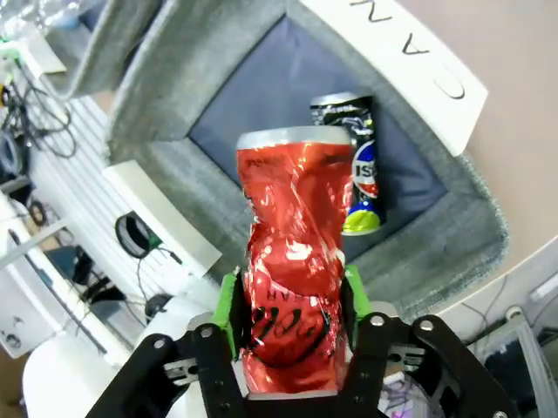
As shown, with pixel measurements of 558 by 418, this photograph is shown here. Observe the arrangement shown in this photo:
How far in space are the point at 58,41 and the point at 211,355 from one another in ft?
1.428

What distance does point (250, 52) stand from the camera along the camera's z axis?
25.9 centimetres

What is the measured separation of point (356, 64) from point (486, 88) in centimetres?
11.5

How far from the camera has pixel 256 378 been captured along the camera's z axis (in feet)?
0.417

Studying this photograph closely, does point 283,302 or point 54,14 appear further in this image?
point 54,14

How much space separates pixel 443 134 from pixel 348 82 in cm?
12.2

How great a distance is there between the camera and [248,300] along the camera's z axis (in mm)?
130

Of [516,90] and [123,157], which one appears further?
[123,157]

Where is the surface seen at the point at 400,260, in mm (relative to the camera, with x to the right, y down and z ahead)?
(110, 42, 273)

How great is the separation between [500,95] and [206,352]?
0.281 meters

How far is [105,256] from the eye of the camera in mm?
703

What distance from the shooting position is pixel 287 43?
0.809 feet

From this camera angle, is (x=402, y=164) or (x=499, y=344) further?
(x=499, y=344)

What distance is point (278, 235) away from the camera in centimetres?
12.4

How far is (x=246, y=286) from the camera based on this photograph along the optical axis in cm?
13.1

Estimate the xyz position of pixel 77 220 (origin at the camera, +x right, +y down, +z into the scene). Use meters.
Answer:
(-0.510, 0.015, 0.689)

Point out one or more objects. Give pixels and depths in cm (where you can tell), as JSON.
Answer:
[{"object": "dark blue-black can", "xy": [354, 169]}, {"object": "dented red can", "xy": [293, 253], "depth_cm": 12.3}, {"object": "grey CAN basket", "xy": [157, 86], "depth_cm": 25.3}]

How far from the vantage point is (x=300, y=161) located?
0.115m
